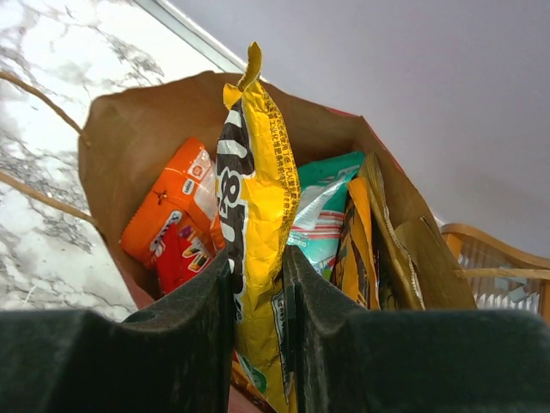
Input: What's the as-the-crow-flies distance from the point at x=31, y=297 to the point at x=21, y=200 (mm)? Format: JSON
Output: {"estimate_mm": 120}
Input: For the point at x=21, y=200 and the point at x=385, y=157, how much farther from the camera is the first (mm)? Format: JSON
Output: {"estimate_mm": 174}
Input: How far is it from the point at x=363, y=184 over to the point at x=244, y=361 (mm)? Format: JSON
Output: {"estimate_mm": 176}
Input: Find the distance between the point at x=140, y=69 and the camera. Use mm. Format: JSON
Output: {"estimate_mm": 504}
Input: For the point at x=363, y=184 and the point at x=4, y=192, whose distance to the camera is larger? Format: JSON
Output: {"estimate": "point at x=4, y=192"}
